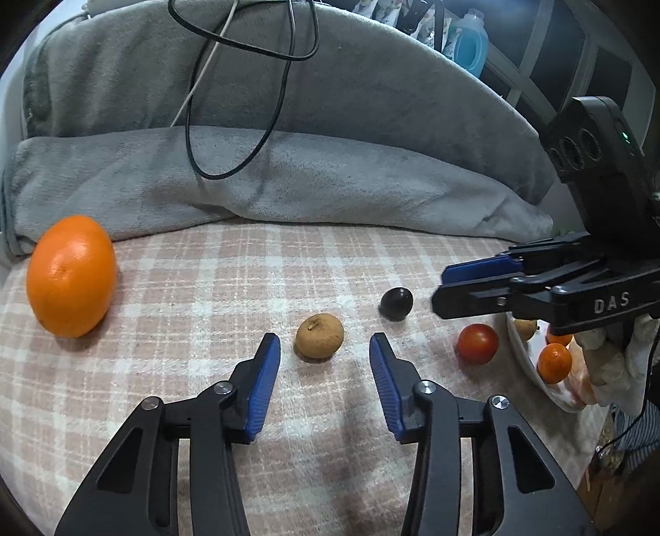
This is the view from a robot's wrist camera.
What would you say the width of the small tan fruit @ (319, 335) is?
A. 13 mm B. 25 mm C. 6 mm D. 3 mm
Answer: B
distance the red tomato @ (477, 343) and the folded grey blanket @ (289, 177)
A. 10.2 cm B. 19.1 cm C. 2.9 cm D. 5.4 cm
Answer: B
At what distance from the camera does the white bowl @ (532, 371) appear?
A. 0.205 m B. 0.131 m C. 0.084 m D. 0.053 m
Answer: B
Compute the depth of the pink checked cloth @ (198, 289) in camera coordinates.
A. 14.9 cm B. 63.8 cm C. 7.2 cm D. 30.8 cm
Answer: A
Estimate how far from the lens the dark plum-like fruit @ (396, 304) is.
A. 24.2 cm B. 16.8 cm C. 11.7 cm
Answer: B
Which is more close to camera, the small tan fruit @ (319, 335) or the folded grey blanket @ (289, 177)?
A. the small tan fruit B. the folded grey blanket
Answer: A
